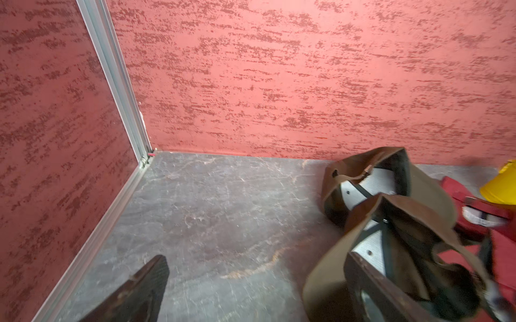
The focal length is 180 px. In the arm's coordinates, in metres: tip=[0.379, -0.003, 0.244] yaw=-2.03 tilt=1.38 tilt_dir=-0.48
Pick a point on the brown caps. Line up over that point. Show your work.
Brown caps: pixel (390, 223)
Going straight down, the gripper lands: below the picture
Gap right in the picture ≈ 0.271 m
Gap up in the picture ≈ 0.156 m
Picture right, in the arm's axes = (cos(yaw), sin(yaw)) = (cos(-2.03), sin(-2.03)) = (-0.443, -0.896)
Picture up, in the arm's axes = (-sin(yaw), cos(yaw)) = (0.896, -0.443)
Move = gap right × picture right + gap up × picture up = 0.271 × (-0.443, -0.896) + 0.156 × (0.896, -0.443) = (0.020, -0.312) m
Goal = tip + move = (0.379, -0.003) + (0.020, -0.312) = (0.399, -0.315) m
Length of the move = √(0.020² + (-0.312)²) = 0.313 m
Lined up to begin with (within 0.02 m)? 0.313 ≥ 0.02, so no
